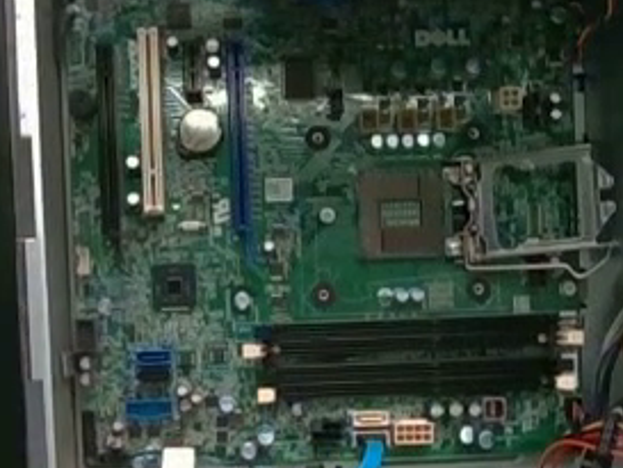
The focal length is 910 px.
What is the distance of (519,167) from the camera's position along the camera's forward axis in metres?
0.439

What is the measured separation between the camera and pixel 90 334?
1.373 feet

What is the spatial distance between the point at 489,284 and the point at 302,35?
150mm

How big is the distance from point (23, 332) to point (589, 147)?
27.2cm

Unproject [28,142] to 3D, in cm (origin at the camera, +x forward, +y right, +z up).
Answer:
(28.4, -8.8, 2.8)

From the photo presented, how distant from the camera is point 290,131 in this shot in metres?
0.445

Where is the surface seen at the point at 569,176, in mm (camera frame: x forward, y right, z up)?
(447, 124, 26)

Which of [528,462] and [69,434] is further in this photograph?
[528,462]

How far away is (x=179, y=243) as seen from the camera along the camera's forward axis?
43.6cm

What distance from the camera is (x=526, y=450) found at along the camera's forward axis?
43.6 centimetres

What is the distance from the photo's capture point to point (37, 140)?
28.6cm

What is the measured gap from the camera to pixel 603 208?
1.383 feet

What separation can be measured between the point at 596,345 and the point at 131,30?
273 mm

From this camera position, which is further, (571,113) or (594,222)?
(571,113)

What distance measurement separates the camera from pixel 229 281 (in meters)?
0.435

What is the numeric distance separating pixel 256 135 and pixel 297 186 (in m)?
0.031

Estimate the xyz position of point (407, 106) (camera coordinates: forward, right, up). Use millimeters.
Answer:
(448, 46, 60)

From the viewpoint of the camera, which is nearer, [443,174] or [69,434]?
[69,434]

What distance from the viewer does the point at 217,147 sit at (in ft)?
1.446

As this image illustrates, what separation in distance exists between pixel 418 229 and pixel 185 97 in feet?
0.419

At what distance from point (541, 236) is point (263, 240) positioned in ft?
0.441
